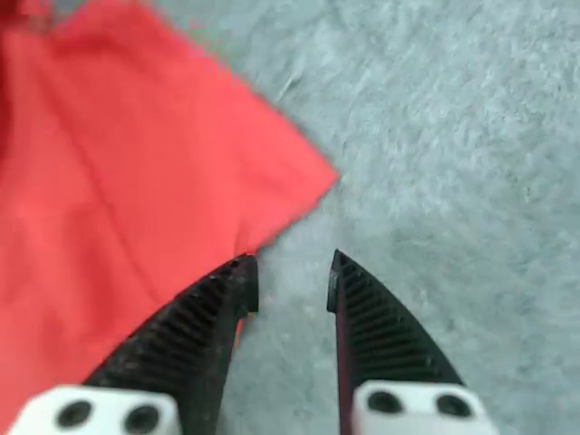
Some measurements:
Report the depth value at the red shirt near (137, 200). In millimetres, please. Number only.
181
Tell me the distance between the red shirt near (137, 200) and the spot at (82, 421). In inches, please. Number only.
4.7
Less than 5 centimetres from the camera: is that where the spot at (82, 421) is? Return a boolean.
false
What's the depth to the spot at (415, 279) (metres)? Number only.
0.191
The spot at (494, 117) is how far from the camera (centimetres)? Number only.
17.4
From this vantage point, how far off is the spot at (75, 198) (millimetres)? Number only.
182
